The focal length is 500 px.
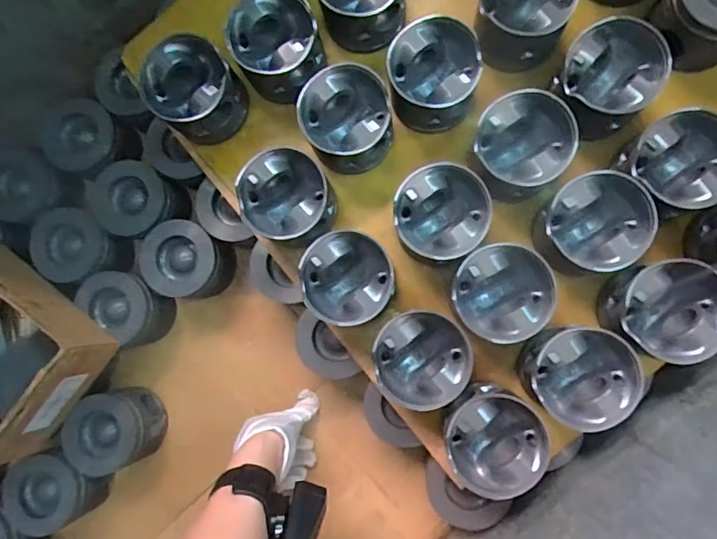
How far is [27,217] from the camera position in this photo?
25.79 inches

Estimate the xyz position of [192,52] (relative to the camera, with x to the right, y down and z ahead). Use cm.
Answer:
(-17.4, -22.7, 52.6)

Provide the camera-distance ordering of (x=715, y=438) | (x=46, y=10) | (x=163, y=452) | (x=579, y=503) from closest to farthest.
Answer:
(x=715, y=438) → (x=579, y=503) → (x=46, y=10) → (x=163, y=452)

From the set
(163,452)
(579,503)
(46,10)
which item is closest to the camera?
(579,503)

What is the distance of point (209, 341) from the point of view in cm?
64.6

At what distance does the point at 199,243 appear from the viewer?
1.951ft

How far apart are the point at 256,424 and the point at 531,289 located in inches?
12.39

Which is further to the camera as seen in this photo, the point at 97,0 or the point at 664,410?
the point at 97,0

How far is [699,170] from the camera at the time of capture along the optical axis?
0.459 metres

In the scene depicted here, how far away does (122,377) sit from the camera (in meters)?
0.650

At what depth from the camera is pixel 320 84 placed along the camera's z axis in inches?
19.28

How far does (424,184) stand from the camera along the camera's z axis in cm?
47.2

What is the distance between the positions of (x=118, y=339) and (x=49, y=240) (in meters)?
0.165

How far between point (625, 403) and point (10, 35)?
70.1 centimetres

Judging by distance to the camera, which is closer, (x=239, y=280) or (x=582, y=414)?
(x=582, y=414)

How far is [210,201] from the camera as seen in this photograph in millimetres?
585

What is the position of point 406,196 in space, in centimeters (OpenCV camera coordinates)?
(4.5, -6.8, 47.2)

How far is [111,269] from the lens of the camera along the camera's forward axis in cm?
59.6

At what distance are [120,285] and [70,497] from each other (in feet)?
0.812

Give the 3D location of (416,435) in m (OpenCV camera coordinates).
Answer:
(0.061, 0.173, 0.523)

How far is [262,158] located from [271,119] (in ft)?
0.330

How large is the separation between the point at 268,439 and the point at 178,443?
20.5 centimetres

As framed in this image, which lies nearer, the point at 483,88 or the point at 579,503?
the point at 579,503
